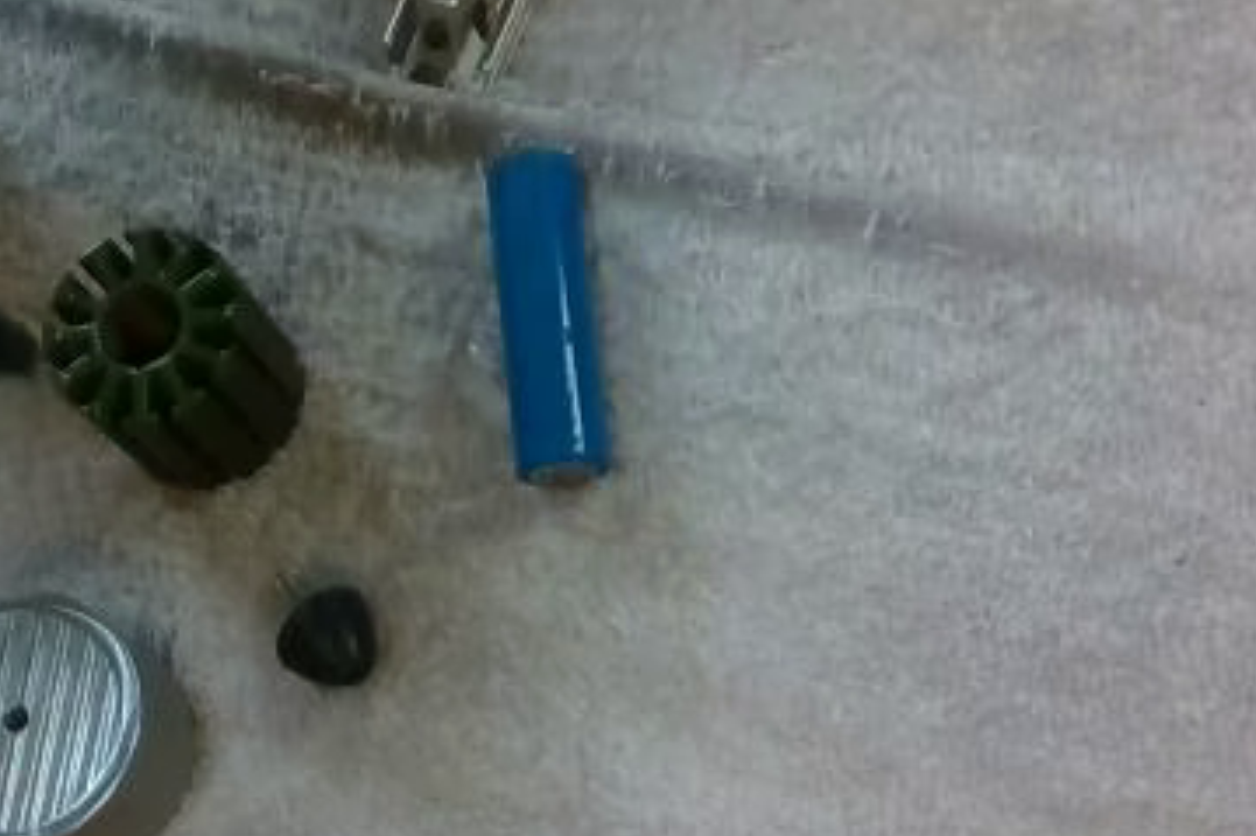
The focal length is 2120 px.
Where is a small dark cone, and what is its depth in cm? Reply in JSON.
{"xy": [327, 631], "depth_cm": 39.8}
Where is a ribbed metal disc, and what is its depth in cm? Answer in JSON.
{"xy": [26, 722], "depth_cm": 39.4}
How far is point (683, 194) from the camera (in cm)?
41.5
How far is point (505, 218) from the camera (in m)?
0.413
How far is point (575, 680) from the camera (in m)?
0.395
